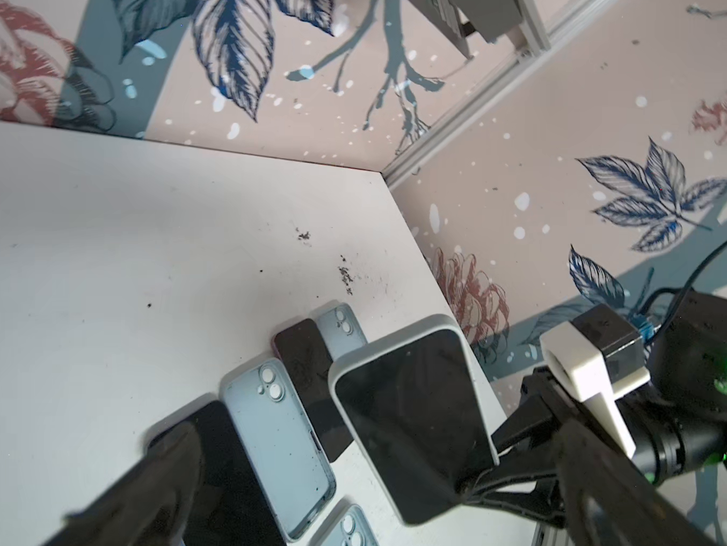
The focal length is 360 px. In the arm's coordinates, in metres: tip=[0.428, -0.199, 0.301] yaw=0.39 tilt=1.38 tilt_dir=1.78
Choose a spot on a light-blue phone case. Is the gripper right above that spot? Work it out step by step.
Light-blue phone case: pixel (341, 533)
Where the gripper would land: below the image
Gap right in the image ≈ 0.223 m
Gap up in the image ≈ 0.051 m
Image right, in the arm's axes = (cos(yaw), sin(yaw)) = (cos(0.39), sin(0.39)) = (0.925, 0.380)
Image up, in the arm's axes = (-sin(yaw), cos(yaw)) = (-0.380, 0.925)
Move = gap right × image right + gap up × image up = 0.223 × (0.925, 0.380) + 0.051 × (-0.380, 0.925) = (0.187, 0.132) m
New position = tip + move = (0.428, -0.199) + (0.187, 0.132) = (0.615, -0.067) m
Length of the move = √(0.187² + 0.132²) = 0.229 m
Lined up (within 0.02 m)? 0.229 ≥ 0.02, so no
